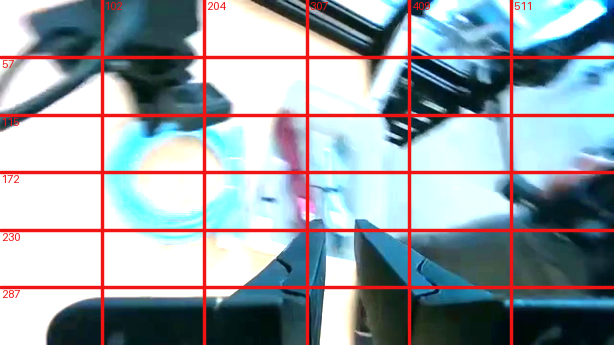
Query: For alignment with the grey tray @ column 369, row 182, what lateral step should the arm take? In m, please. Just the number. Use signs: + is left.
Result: -0.060
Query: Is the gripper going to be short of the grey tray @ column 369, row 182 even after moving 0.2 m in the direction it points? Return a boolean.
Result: true
